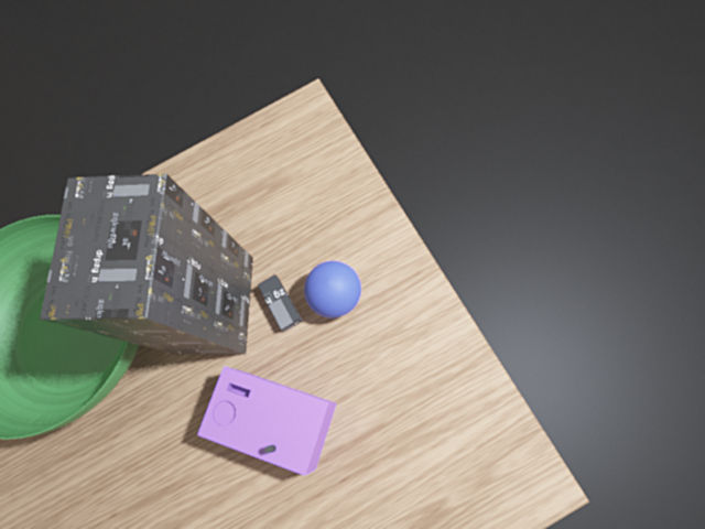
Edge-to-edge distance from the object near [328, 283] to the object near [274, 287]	17 millimeters
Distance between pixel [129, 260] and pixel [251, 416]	187 millimeters
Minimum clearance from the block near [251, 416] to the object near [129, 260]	16 millimeters
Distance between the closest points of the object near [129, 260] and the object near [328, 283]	65 millimeters
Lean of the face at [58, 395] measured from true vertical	58 deg
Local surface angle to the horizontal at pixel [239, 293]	90 deg
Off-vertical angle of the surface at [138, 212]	90 deg
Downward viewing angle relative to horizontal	72 deg
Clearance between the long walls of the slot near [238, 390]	7 millimeters
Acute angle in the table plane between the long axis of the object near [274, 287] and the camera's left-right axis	60 deg
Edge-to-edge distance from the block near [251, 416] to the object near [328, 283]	74 millimeters
